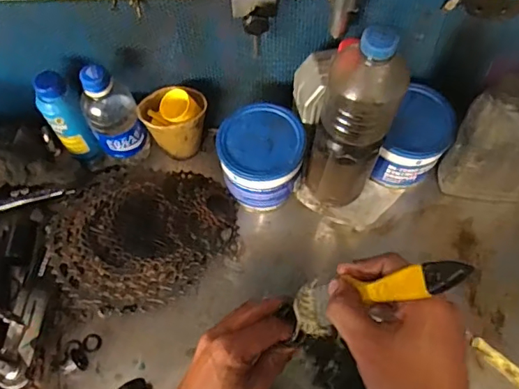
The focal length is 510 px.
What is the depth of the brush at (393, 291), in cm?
37.4
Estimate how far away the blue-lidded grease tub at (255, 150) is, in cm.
62.6
